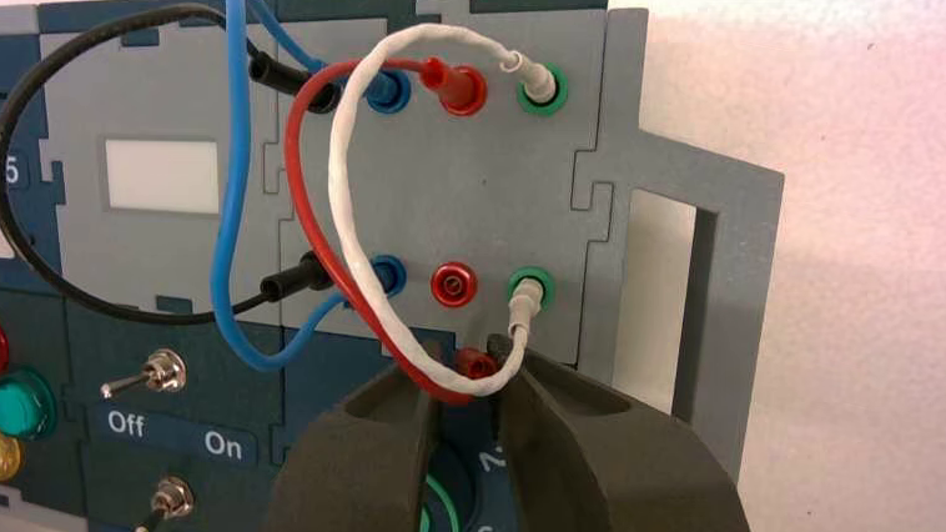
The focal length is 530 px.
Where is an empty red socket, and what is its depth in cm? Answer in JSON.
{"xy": [454, 282], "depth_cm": 16.2}
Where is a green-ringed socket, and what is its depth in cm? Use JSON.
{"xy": [546, 284], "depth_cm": 15.4}
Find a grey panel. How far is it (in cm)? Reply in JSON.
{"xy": [408, 201], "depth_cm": 16.3}
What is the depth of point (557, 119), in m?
0.147
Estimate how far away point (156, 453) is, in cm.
21.0
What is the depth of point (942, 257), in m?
0.198
